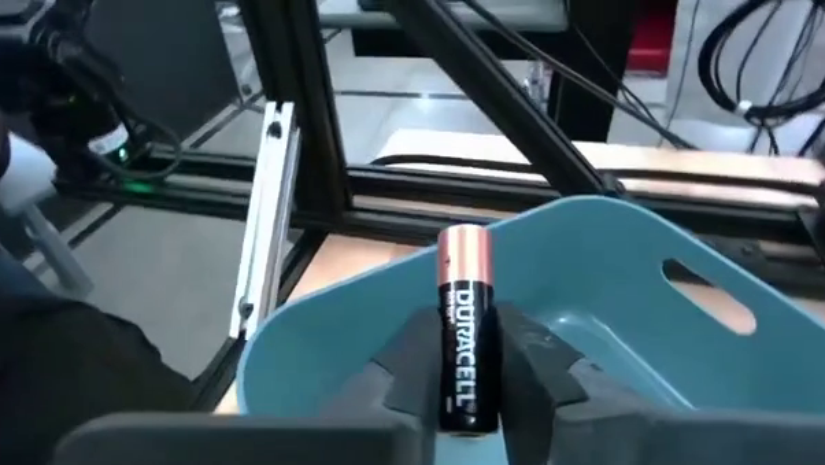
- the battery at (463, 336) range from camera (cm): 9.1
